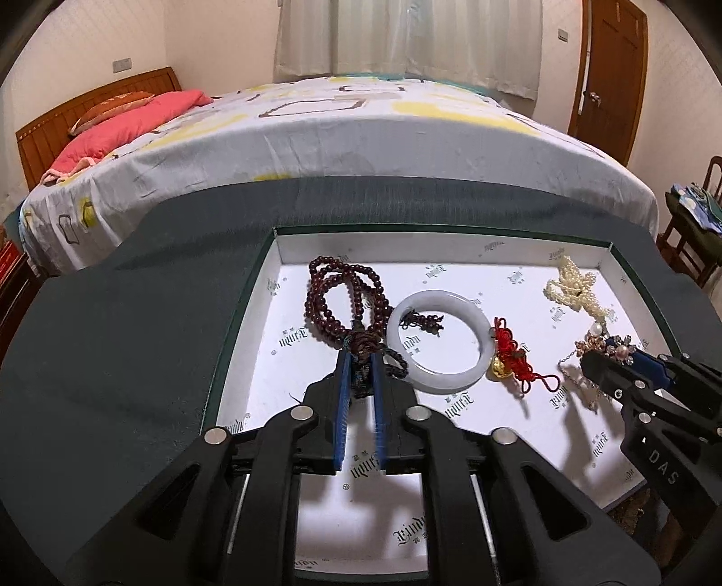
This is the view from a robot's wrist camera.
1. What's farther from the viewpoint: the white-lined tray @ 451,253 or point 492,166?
point 492,166
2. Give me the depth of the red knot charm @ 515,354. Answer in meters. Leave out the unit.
0.143
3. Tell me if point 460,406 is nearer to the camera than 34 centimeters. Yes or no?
Yes.
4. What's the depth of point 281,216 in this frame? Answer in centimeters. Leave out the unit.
29.8
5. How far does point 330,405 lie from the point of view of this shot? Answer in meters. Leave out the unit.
0.086
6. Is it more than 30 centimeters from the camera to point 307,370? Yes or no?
No.
